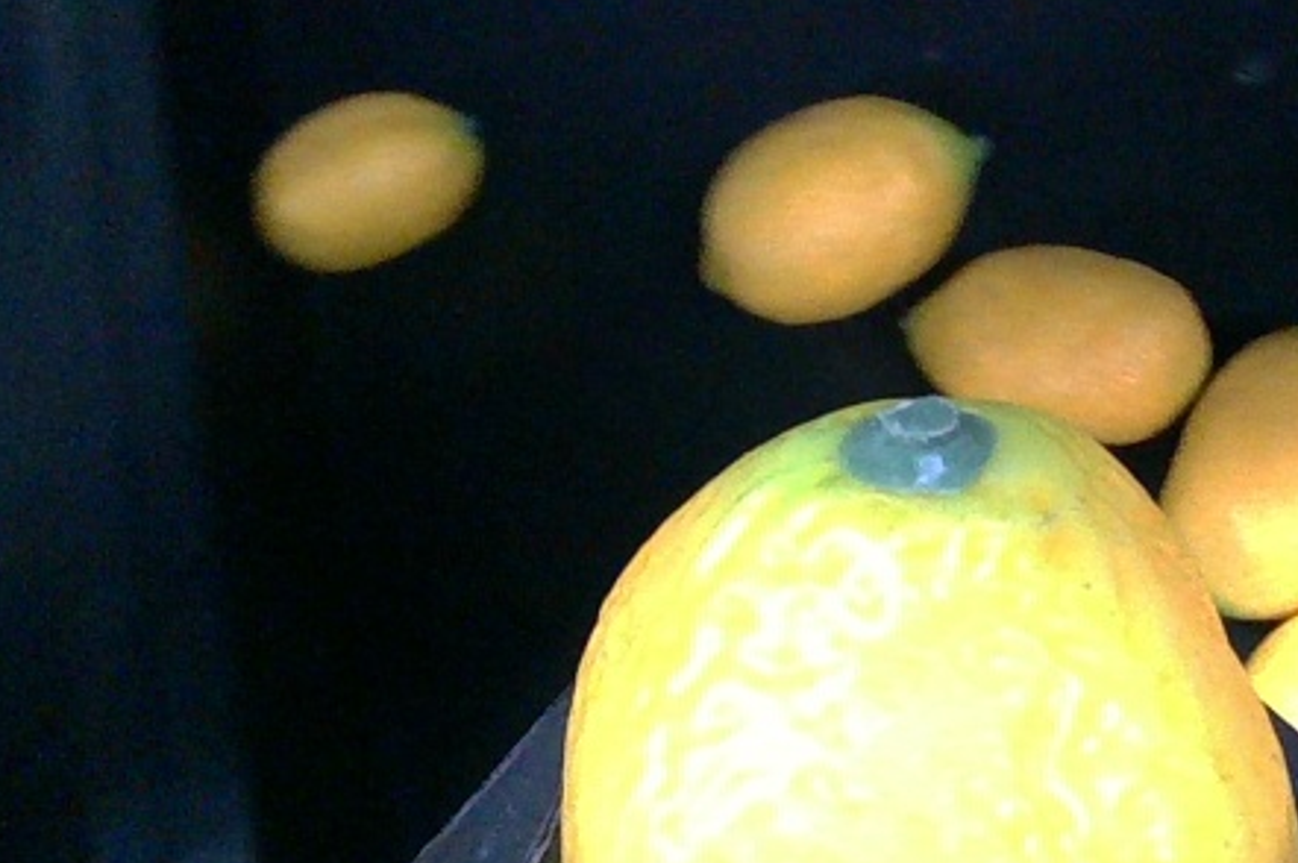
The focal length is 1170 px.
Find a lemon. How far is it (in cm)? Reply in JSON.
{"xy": [929, 767], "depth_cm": 6.6}
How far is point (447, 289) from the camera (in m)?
0.41
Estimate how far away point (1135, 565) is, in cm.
7.5
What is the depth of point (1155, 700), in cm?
6.9
